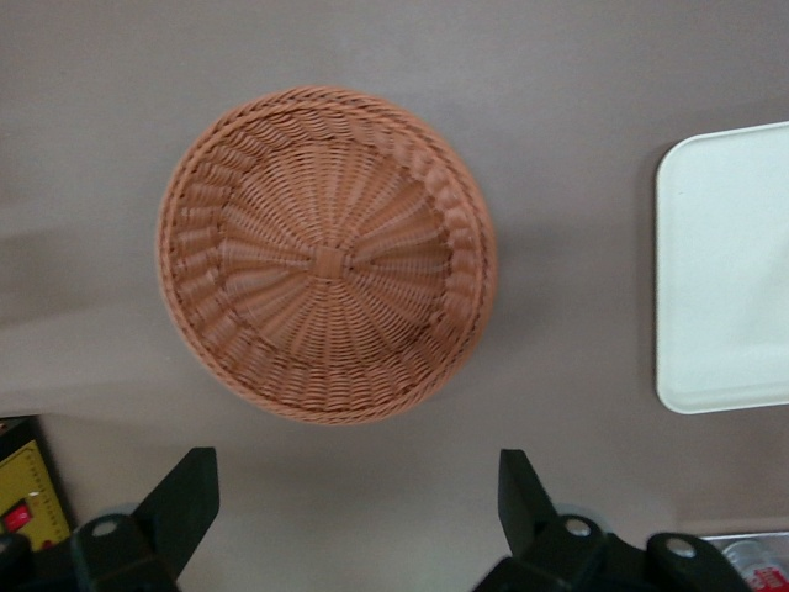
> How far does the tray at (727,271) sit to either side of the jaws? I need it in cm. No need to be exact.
Right by 32 cm.
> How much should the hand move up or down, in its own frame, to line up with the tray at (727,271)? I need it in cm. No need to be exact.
Up by 3 cm.
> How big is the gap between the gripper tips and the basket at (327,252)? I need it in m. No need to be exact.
0.30 m.
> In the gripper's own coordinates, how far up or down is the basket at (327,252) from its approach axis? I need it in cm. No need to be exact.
Up by 5 cm.
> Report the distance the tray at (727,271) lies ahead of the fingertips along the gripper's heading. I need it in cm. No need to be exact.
28 cm.
